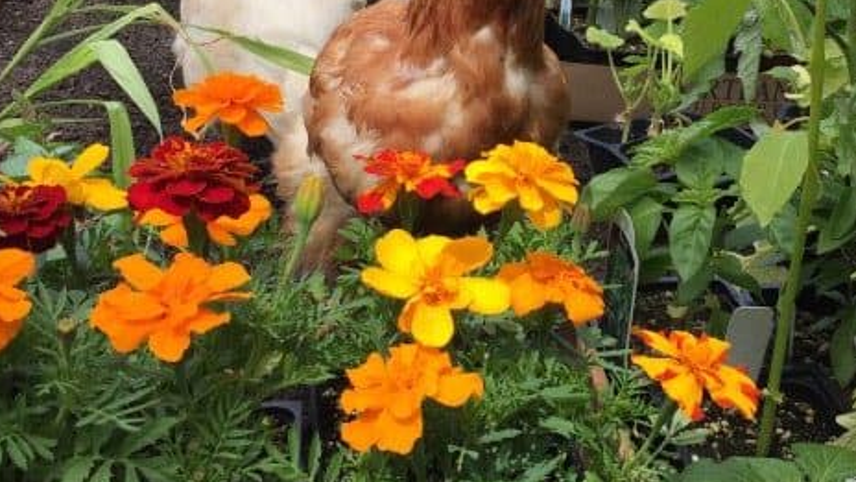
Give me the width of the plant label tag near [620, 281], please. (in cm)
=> 1.9 centimetres
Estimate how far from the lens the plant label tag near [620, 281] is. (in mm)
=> 843 millimetres
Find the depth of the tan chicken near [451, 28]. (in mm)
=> 920 millimetres
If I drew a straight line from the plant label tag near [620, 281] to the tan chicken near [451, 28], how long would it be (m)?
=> 0.201 metres
